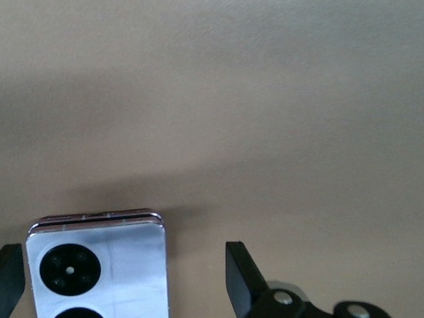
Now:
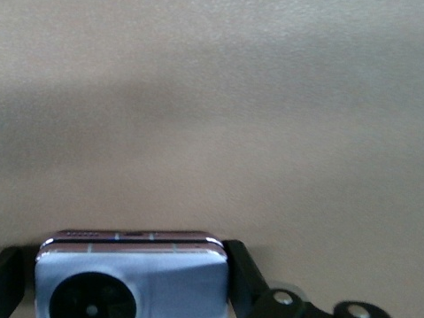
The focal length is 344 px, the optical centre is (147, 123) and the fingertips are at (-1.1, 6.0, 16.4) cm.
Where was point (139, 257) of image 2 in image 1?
[99, 230]
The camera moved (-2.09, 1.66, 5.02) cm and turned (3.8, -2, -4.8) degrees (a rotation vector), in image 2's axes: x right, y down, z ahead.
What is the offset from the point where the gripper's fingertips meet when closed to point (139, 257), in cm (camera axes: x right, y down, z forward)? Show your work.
In image 1: (99, 230)
Lens distortion: small
Corrected for the turn = (99, 230) rotated by (-3.8, 2, 4.8) degrees = (100, 251)
Parallax in x = 100 − 139 = -39 px
Pixels from centre = 100 − 147 = -47 px
Depth = (focal length × move right − pixels from centre × move ahead) ÷ parallax = (344 × (-2.09) − (-47) × 5.02) ÷ (-39) = (-718.96 − (-235.94)) ÷ (-39) = -483.02 ÷ (-39) = 12.4 cm
Right of the camera = (x − centre x) × depth ÷ focal length = (139 − 147) × 12.4 ÷ 344 = -0.3 cm
Down from the camera = (y − centre y) × depth ÷ focal length = (257 − 123) × 12.4 ÷ 344 = 4.8 cm
Offset = (right, down, depth) − fingertips = (-0.3, 4.8, 12.4) − (-1.1, 6.0, 16.4) = (0.8, -1.2, -4.0) cm
Between the fingers? maybe
